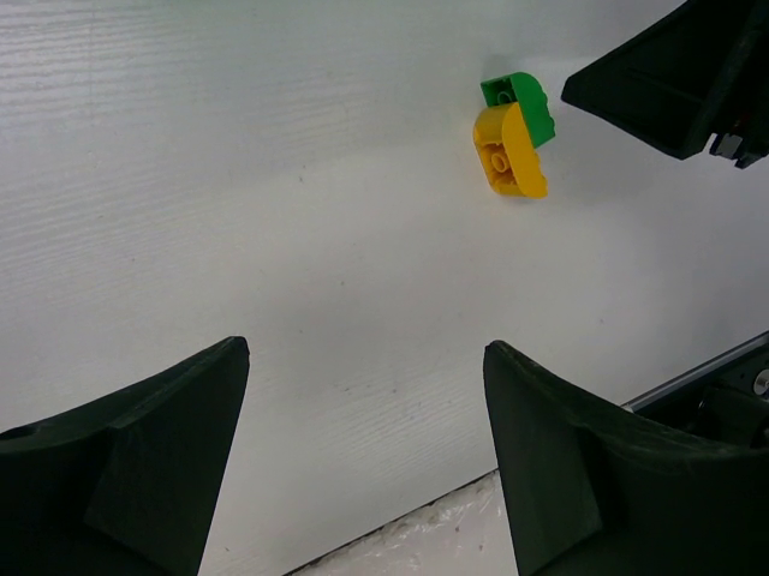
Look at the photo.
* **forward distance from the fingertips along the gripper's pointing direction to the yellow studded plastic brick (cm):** 17.4
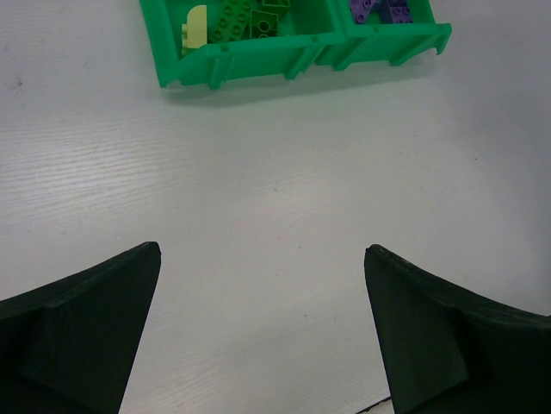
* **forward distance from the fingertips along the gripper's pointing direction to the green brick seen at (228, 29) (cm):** 29.9
